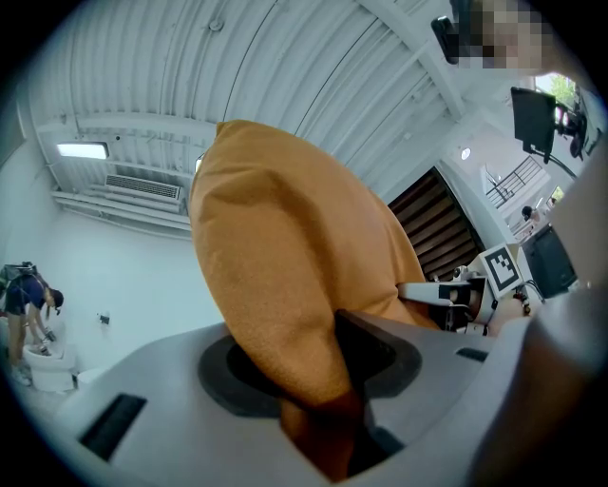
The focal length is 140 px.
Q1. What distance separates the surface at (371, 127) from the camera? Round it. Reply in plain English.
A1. Measured from the camera, the surface at (371, 127) is 1.3 meters away.

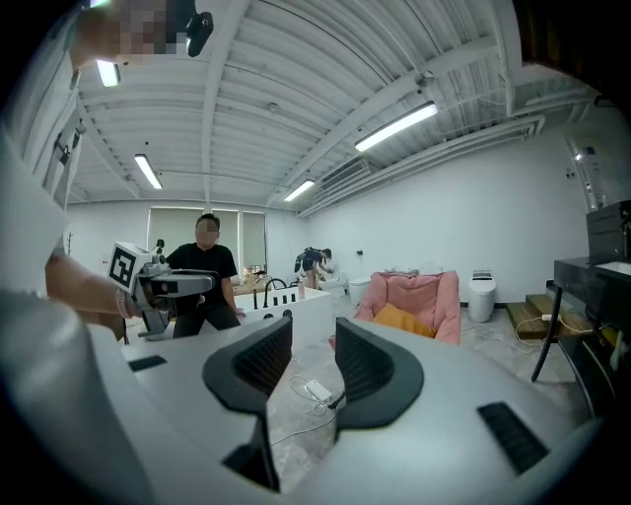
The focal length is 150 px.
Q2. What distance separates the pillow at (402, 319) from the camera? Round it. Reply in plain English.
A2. Measured from the camera, the pillow at (402, 319) is 0.7 meters away.

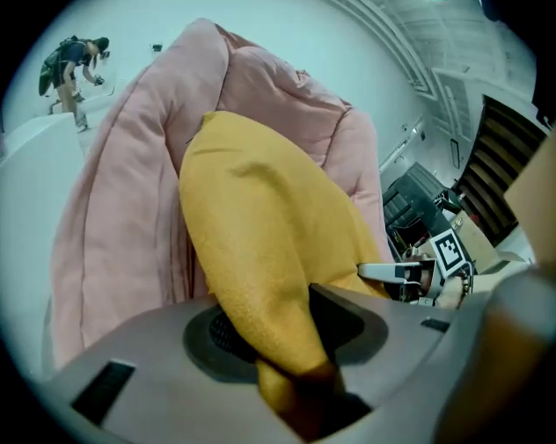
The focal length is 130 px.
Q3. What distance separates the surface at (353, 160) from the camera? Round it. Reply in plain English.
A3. Measured from the camera, the surface at (353, 160) is 0.4 meters away.

